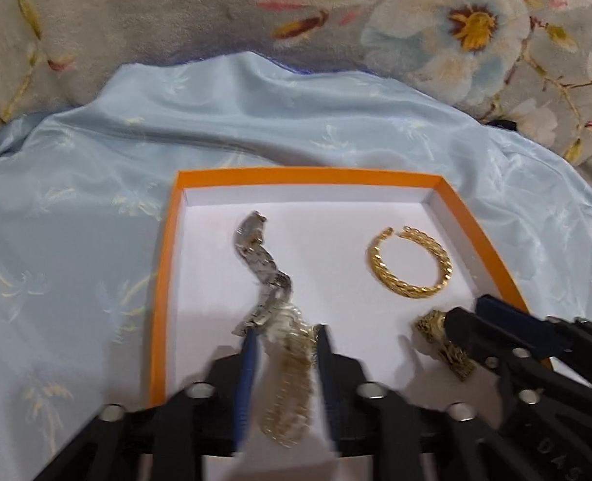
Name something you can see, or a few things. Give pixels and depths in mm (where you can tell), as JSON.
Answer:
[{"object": "pale blue cloth", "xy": [43, 257], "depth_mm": 149}, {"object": "flowered grey blanket", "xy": [383, 13], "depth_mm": 233}, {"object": "orange-rimmed box", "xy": [169, 252], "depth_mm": 148}, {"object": "pearl-and-gold chain", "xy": [291, 378]}, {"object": "gold watch", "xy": [441, 339]}, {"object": "silver link bracelet", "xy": [259, 261]}]

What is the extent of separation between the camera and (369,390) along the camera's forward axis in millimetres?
73

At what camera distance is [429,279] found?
0.185m

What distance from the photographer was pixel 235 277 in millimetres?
169

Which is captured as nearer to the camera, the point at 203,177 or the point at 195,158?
the point at 203,177

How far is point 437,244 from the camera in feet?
0.660

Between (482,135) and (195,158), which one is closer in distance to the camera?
(195,158)

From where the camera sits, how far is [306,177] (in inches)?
8.09

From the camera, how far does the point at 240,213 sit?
0.203 m

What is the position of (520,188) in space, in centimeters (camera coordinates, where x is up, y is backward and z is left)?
(6.1, -26.3, -25.1)

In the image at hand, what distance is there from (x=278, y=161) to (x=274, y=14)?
159 millimetres

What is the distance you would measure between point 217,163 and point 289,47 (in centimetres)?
15.5

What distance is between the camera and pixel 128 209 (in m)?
0.195

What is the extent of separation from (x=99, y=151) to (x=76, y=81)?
0.395 ft

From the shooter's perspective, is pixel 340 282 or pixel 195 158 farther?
pixel 195 158

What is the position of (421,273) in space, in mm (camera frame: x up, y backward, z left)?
(-21, -189, -85)

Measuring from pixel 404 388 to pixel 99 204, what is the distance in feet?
0.784

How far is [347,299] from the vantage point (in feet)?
0.557
